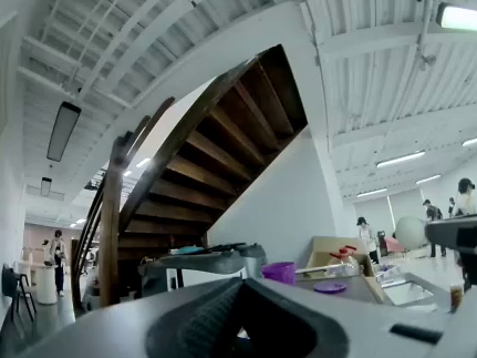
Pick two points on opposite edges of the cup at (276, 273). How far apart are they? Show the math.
True size ≈ 14.5 cm
Edge pixels: (262, 273), (296, 273)
Size in the image = 296 - 262 = 34 px
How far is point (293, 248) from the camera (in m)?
1.869
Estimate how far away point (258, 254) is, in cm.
162.6
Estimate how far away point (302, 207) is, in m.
1.922
